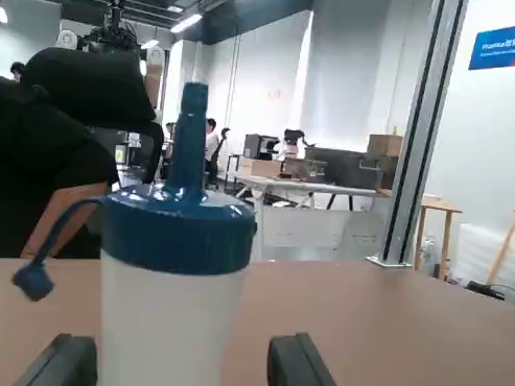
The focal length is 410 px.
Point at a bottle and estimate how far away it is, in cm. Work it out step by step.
Location: (165, 366)
Endpoints: (101, 268), (243, 279)
Size in pixels = √((243 - 101)² + (279 - 268)²) = 142 px
Real size ≈ 4.8 cm
Depth = focal length × real size / size in pixels = 410 × 4.8 / 142 = 13.9 cm
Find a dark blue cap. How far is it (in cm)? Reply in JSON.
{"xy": [179, 225], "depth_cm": 12.0}
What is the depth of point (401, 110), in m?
4.21
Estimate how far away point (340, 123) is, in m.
5.00
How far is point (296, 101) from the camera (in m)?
5.58
